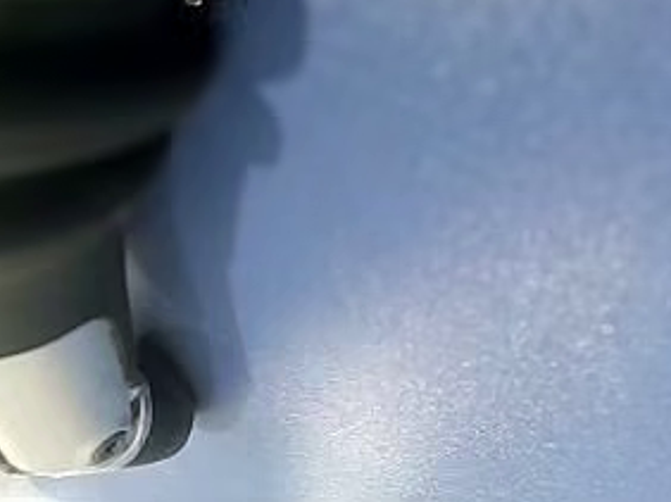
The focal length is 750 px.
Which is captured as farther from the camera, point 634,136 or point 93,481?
point 93,481

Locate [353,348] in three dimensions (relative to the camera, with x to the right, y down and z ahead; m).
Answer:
(0.002, 0.012, 0.093)

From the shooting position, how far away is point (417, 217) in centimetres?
8.0

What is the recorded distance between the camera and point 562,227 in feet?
0.25

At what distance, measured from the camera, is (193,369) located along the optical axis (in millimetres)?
106

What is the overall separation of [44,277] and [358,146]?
0.111 ft

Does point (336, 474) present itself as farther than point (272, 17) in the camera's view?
Yes

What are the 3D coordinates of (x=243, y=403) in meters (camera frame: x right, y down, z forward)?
(-0.013, 0.022, 0.106)

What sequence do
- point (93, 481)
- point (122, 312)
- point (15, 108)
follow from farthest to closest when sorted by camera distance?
point (93, 481)
point (122, 312)
point (15, 108)

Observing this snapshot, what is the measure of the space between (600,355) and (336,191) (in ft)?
0.11

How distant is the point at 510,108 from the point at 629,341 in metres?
0.03

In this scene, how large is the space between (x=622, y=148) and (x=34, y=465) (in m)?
0.08

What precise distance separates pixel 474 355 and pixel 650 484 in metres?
0.03

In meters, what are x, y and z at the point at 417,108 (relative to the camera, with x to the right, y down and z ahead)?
(0.008, -0.013, 0.074)

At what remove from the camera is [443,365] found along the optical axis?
8.9 cm

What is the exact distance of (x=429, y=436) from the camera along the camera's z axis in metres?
0.10

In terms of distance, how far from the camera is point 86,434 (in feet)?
0.31

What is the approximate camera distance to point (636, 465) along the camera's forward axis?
8.8 cm

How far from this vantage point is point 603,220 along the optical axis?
7.3cm

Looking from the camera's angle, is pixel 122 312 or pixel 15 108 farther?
pixel 122 312

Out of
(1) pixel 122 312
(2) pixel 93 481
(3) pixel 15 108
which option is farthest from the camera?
(2) pixel 93 481

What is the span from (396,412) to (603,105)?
4.7 cm

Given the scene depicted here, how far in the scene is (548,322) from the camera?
0.268 feet
